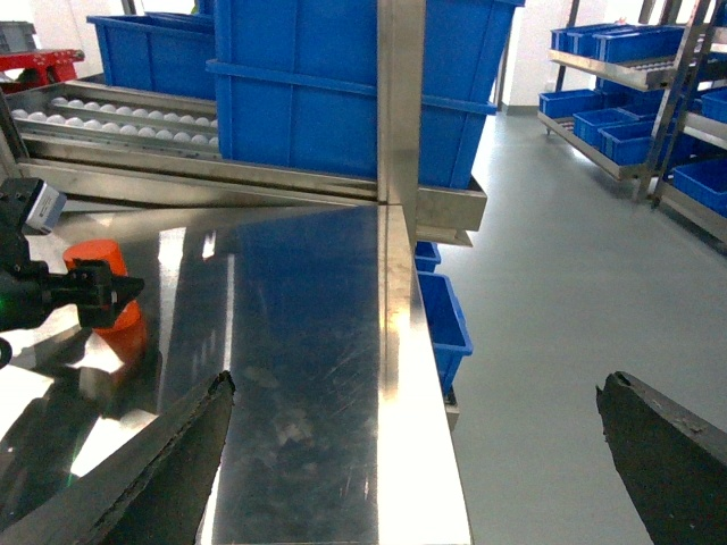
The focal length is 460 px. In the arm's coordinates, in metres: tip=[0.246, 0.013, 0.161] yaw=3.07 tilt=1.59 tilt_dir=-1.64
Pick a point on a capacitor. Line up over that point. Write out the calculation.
Capacitor: at (124, 337)
Where the gripper would land: below the image
Gap right in the image ≈ -0.257 m
Gap up in the image ≈ 0.281 m
Image right, in the arm's axes = (cos(yaw), sin(yaw)) = (cos(3.07), sin(3.07)) = (-0.997, 0.072)
Image up, in the arm's axes = (-sin(yaw), cos(yaw)) = (-0.072, -0.997)
Move = gap right * image right + gap up * image up = -0.257 * (-0.997, 0.072) + 0.281 * (-0.072, -0.997) = (0.236, -0.299) m
New position = tip + move = (0.246, 0.013) + (0.236, -0.299) = (0.482, -0.286) m
Length of the move = sqrt(0.236^2 + (-0.299)^2) = 0.381 m
Lined up before the move (within 0.02 m)? 0.381 >= 0.02, so no
